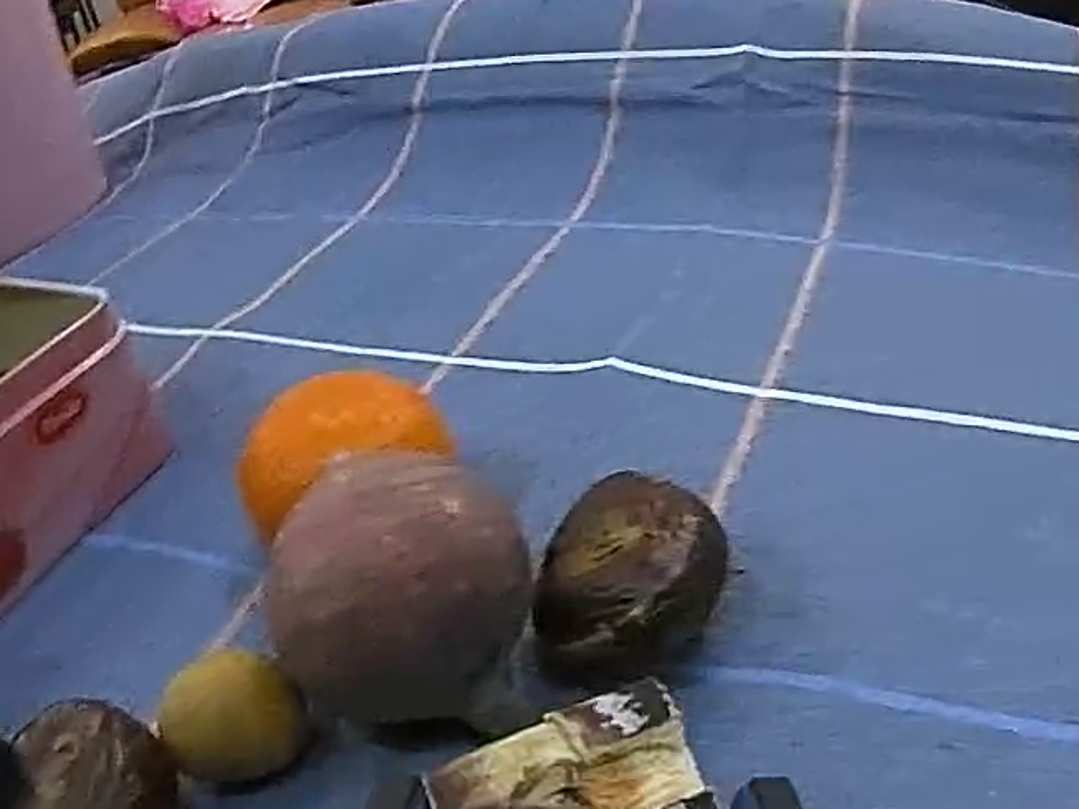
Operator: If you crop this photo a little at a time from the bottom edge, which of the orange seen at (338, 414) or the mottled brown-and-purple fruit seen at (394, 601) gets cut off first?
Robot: the mottled brown-and-purple fruit
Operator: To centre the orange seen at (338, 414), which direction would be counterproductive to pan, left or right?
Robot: right
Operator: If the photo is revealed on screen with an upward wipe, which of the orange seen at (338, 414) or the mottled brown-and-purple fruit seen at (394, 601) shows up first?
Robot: the mottled brown-and-purple fruit
